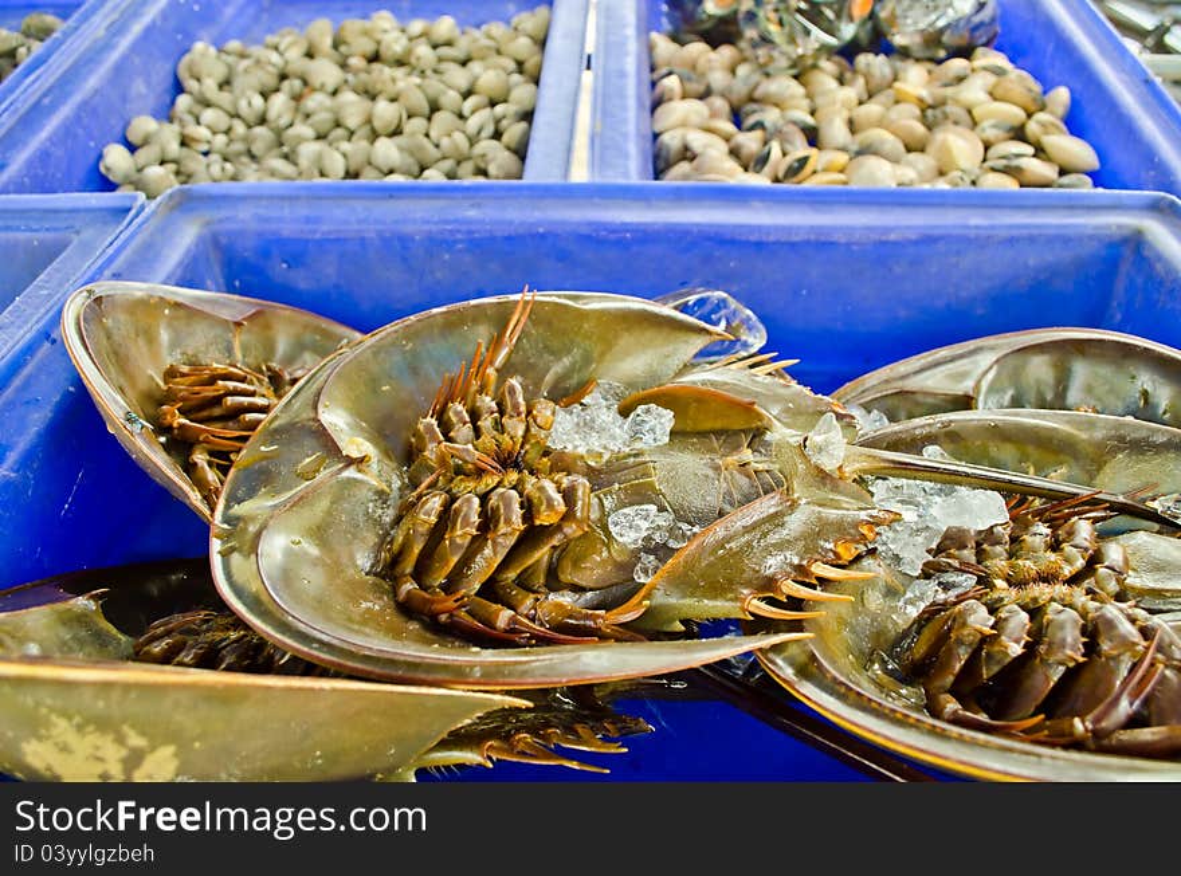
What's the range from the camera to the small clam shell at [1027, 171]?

72.9 cm from the camera.

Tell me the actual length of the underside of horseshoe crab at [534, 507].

It comes to about 32.0 cm.

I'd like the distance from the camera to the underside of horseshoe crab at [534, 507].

41.8 cm, roughly.

